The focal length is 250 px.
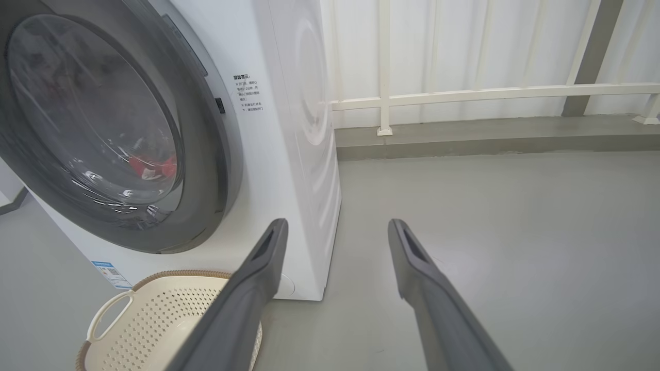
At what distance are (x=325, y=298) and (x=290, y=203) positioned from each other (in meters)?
0.319

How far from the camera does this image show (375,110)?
1.340 m

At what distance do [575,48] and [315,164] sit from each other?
1.312 meters

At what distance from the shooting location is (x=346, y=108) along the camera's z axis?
1.286 meters

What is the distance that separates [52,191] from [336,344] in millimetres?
660

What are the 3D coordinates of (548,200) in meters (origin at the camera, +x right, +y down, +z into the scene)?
(0.734, -0.028, 0.824)

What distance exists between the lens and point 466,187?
3.143 feet

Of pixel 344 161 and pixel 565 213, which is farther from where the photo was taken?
pixel 344 161

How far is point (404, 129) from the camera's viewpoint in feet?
4.428

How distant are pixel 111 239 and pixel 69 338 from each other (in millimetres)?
383

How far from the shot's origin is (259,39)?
0.299 m

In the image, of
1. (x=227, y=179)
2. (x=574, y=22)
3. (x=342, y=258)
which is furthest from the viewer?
(x=574, y=22)

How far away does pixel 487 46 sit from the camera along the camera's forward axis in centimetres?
106.1

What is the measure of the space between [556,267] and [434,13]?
107.0 cm

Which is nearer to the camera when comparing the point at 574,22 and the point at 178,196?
the point at 178,196

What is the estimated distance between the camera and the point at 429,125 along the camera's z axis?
1.346m

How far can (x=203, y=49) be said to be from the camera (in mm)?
313

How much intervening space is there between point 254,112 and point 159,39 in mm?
129

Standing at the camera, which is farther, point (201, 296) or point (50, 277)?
point (50, 277)

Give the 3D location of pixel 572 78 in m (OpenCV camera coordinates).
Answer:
(1.065, -0.577, 1.050)

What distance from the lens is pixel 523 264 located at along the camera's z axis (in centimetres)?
63.7

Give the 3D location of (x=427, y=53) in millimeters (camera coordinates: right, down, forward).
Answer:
(440, -706, 1127)

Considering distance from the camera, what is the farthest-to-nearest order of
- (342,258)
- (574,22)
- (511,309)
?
(574,22)
(342,258)
(511,309)
